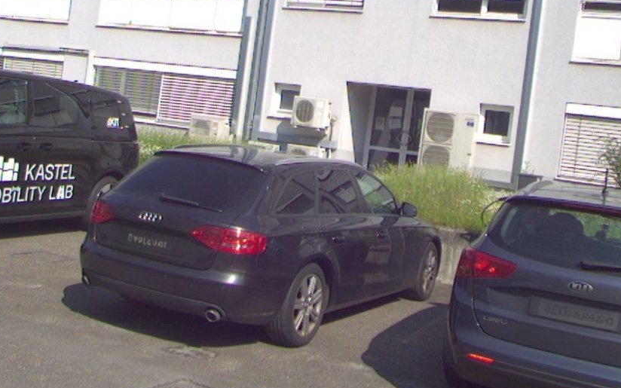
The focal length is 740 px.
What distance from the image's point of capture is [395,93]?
19.1 metres

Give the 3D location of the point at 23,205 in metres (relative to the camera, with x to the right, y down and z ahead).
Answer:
(-3.27, 0.11, 8.54)

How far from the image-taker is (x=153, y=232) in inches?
214

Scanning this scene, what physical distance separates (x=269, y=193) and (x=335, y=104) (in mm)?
10689

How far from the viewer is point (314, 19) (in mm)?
16269

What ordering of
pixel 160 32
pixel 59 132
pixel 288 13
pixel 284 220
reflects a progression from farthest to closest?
pixel 160 32 > pixel 288 13 > pixel 59 132 > pixel 284 220

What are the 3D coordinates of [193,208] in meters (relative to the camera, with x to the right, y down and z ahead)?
(-0.84, 0.09, 5.36)

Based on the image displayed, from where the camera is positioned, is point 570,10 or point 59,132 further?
point 570,10

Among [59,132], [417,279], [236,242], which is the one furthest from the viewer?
[59,132]

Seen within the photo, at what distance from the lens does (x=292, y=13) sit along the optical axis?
16.5 m

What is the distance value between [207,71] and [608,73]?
8850mm

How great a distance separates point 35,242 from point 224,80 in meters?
9.32

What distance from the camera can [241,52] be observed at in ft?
55.8

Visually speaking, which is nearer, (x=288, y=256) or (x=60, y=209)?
(x=288, y=256)

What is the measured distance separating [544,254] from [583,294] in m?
0.37

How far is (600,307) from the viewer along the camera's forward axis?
4.19 m

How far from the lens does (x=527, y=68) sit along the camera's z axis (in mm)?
14397

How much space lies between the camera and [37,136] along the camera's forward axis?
8.49 metres

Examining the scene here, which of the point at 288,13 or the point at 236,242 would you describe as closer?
the point at 236,242

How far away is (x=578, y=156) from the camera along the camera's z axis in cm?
1412

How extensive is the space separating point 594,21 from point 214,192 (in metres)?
11.1

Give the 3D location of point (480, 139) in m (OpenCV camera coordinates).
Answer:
(3.44, -1.07, 14.98)

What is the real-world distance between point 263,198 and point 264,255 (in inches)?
15.3
